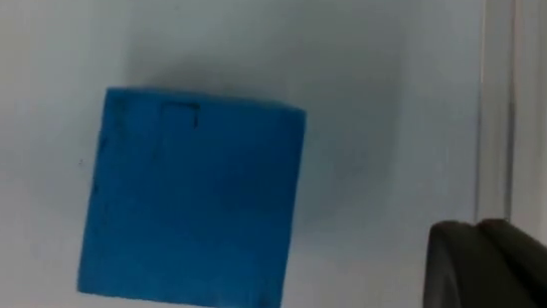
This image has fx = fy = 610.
Camera distance of the blue cube at [190, 197] (m)? -> 0.141 meters
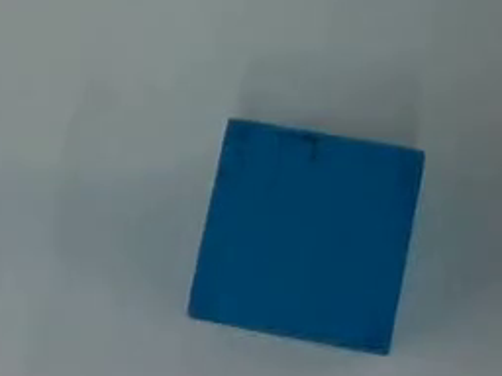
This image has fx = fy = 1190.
Camera distance of the blue cube at [308, 234] (m)? -> 0.284 meters
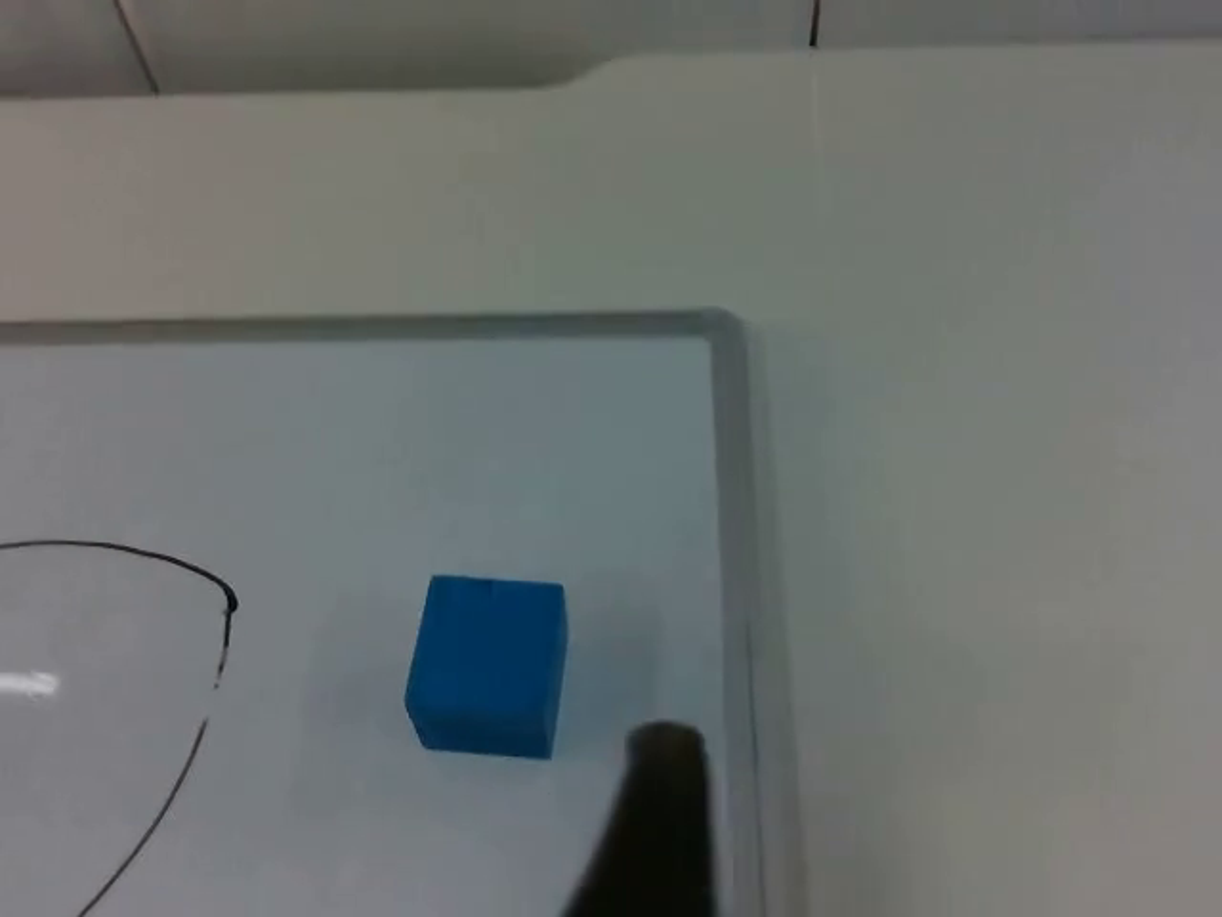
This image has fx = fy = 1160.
Camera distance of the blue cube at [489, 665] (m)? -> 0.402 meters
